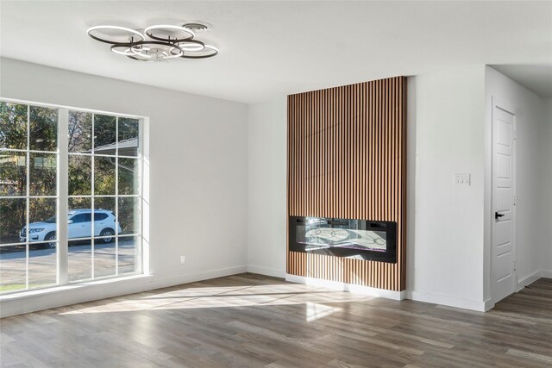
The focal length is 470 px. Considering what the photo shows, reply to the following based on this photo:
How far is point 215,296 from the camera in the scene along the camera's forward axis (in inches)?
226

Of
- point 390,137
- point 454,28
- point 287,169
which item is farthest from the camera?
point 287,169

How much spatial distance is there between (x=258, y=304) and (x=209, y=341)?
1.33 metres

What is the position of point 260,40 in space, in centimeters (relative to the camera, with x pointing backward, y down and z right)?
(-418, -128, -14)

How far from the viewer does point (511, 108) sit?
5.83 meters

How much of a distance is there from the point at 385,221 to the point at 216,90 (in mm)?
2840

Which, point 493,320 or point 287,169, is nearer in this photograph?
point 493,320

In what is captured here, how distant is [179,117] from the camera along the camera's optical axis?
6.50 metres

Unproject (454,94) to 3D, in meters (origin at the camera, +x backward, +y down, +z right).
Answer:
(-5.30, -1.02, 2.03)

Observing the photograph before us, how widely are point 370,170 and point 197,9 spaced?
10.5ft

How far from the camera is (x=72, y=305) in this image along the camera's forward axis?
5281 millimetres

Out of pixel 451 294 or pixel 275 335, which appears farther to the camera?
pixel 451 294

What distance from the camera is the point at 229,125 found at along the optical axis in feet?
23.6

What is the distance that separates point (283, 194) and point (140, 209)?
2070 mm

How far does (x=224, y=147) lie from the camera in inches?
280

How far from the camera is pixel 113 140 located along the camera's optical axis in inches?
234

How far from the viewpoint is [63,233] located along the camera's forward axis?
5383 millimetres

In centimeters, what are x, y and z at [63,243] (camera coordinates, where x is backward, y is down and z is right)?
(-538, 69, -245)

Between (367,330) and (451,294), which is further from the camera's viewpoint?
(451,294)

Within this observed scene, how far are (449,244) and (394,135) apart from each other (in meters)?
1.43

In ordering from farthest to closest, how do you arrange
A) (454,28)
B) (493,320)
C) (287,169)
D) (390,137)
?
(287,169) → (390,137) → (493,320) → (454,28)

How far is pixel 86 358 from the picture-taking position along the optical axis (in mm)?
3664

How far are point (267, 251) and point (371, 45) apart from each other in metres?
3.80
